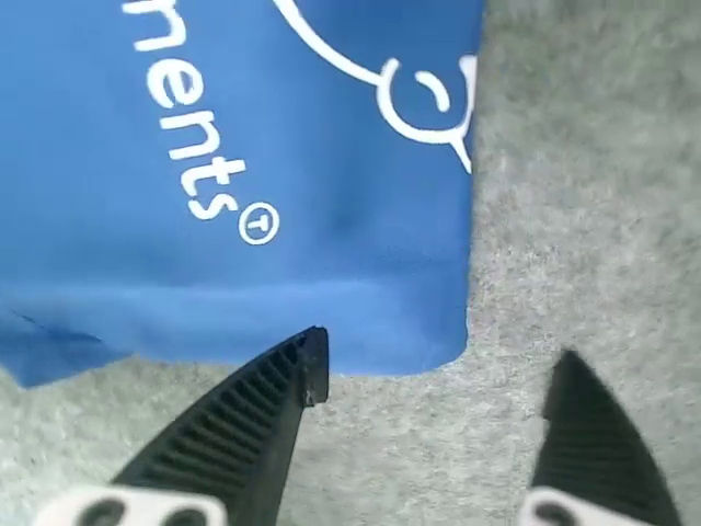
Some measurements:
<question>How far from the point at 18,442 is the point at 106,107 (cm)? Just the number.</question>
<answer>16.7</answer>
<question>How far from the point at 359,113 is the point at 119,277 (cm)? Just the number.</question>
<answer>10.2</answer>
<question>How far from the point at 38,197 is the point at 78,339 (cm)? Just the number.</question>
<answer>5.4</answer>
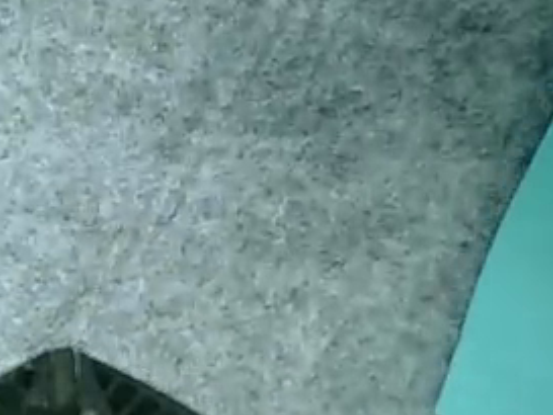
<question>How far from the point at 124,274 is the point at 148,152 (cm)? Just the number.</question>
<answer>2.8</answer>
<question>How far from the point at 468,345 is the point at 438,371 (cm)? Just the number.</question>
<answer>0.9</answer>
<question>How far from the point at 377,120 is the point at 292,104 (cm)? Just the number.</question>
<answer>1.8</answer>
